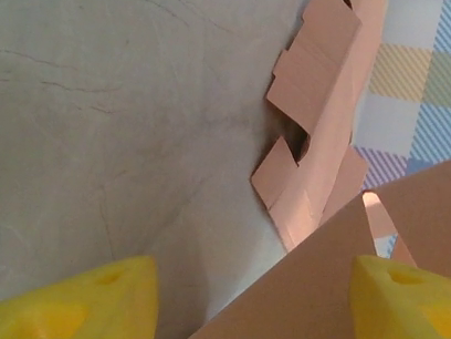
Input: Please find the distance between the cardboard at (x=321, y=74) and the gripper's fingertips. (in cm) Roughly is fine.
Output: roughly 19 centimetres
